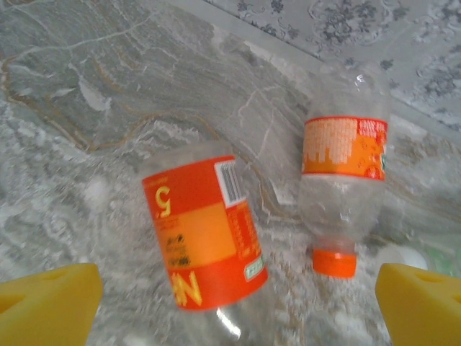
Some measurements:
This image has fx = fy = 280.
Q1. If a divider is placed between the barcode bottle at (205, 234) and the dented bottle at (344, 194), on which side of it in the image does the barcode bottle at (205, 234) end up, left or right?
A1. left

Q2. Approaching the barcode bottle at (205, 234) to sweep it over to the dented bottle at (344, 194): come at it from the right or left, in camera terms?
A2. left

